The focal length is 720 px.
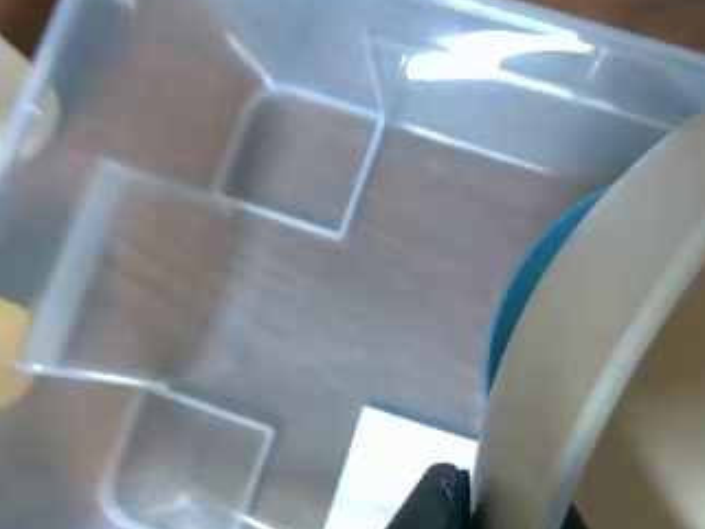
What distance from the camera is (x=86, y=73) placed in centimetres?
28.9

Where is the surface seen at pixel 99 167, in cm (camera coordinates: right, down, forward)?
(-9.8, -3.9, 30.7)

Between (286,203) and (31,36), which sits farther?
(31,36)

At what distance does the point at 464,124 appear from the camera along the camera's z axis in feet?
1.13

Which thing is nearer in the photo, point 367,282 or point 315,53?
point 315,53

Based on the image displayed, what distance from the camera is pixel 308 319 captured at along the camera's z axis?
14.88 inches

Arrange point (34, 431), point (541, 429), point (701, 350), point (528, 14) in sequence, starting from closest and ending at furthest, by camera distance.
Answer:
1. point (541, 429)
2. point (701, 350)
3. point (528, 14)
4. point (34, 431)

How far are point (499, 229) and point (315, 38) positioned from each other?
5.06 inches

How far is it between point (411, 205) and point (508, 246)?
5.5cm

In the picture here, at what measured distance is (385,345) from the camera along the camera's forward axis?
14.43 inches

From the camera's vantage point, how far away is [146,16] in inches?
11.68

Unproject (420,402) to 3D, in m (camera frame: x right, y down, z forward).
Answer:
(0.035, 0.069, 0.358)

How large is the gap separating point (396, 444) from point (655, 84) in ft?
0.70

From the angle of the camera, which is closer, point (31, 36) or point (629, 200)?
point (629, 200)

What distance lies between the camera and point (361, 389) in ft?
1.20

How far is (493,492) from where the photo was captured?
83 mm

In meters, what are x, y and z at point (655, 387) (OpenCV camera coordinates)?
(0.056, 0.023, 0.124)

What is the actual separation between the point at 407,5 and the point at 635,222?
19.8 centimetres

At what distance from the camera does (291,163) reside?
39.2cm

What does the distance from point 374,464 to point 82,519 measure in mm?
150

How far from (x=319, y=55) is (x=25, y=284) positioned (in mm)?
154

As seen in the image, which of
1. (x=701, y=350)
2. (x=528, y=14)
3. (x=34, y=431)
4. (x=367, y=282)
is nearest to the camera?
(x=701, y=350)

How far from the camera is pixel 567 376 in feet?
0.24
